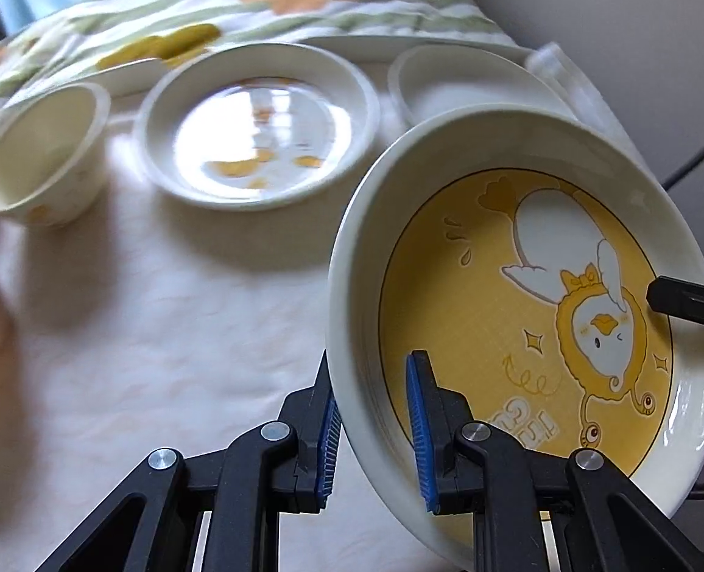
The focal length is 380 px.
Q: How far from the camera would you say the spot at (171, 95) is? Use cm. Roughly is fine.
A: 23 cm
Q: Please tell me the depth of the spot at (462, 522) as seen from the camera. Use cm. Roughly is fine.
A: 9 cm
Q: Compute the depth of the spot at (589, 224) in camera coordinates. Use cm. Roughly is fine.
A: 16 cm
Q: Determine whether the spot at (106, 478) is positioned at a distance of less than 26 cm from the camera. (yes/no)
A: Yes
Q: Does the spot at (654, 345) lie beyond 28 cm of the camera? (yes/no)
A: No
